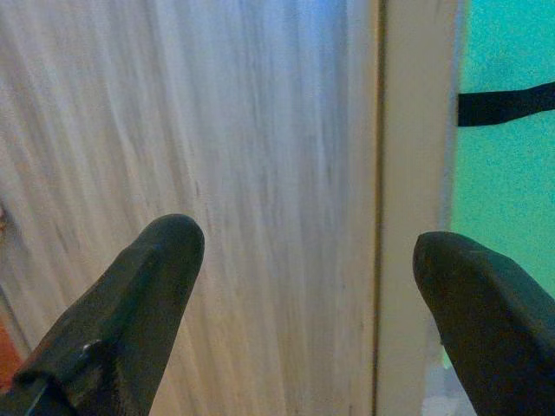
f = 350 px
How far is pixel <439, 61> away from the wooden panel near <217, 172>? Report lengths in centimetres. approx. 26.9 centimetres
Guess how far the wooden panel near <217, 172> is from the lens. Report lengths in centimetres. approx. 40.3 centimetres
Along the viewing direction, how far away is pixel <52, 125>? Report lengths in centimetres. approx. 40.6 centimetres
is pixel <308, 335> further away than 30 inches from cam nope
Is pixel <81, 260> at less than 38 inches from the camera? yep
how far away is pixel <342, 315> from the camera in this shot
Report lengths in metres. approx. 0.458 metres
